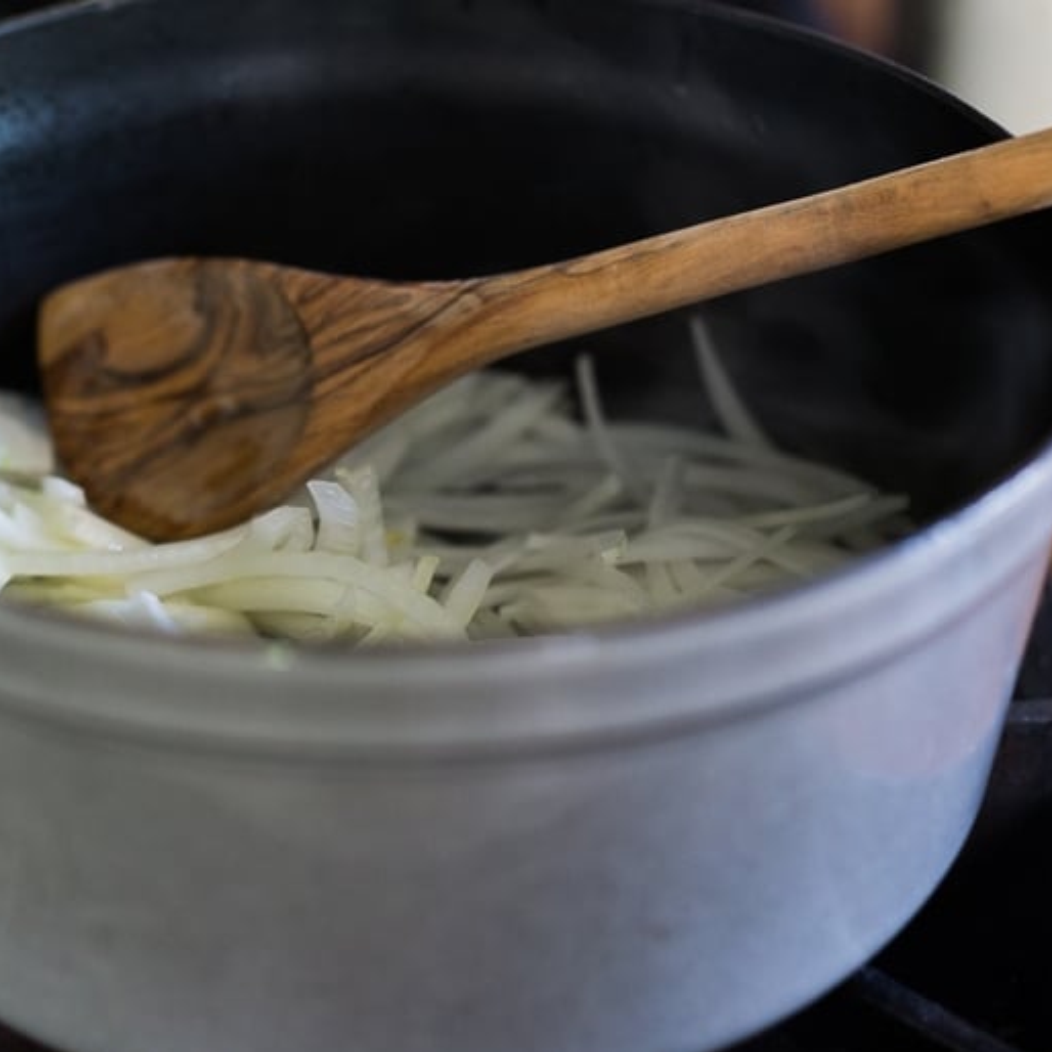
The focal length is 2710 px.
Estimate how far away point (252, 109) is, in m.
0.54
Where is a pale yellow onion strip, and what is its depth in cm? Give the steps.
Pixel: (301, 574)
Endpoints: (138, 574), (441, 606)
Apparent size = √((441 - 138)² + (606 - 574)²) = 305 px
Physical size ≈ 5.5 cm
Distance from the camera = focal length × physical size / apparent size = 2710 × 5.5 / 305 = 48.9 cm
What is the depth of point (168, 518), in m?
0.53
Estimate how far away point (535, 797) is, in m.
0.37
